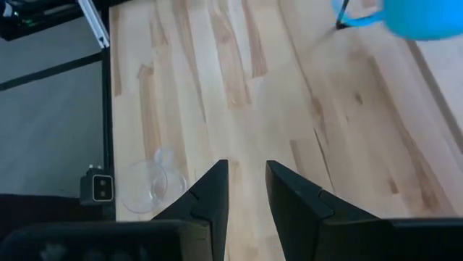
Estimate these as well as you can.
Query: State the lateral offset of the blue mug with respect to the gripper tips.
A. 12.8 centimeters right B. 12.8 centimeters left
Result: A. 12.8 centimeters right
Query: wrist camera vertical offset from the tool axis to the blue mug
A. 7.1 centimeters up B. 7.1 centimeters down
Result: A. 7.1 centimeters up
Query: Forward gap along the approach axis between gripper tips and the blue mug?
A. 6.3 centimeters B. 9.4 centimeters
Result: B. 9.4 centimeters
